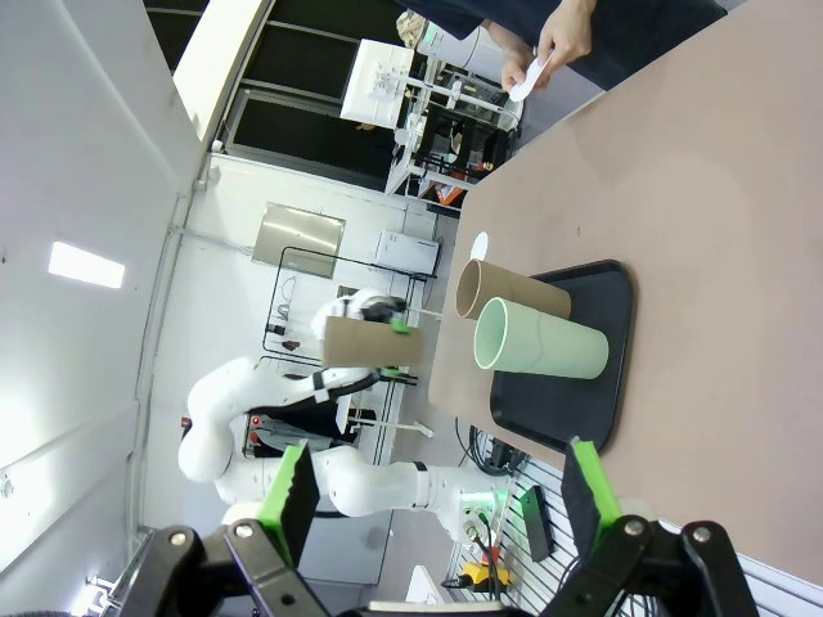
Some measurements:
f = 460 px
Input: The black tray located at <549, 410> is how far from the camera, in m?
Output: I'd say 0.666 m.
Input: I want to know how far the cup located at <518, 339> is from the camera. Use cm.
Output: It's about 51.0 cm away.
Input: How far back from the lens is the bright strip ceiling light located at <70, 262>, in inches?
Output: 84.9 in or so.
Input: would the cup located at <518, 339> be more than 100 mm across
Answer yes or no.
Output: no
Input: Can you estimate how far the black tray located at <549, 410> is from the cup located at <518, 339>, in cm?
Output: roughly 21.1 cm
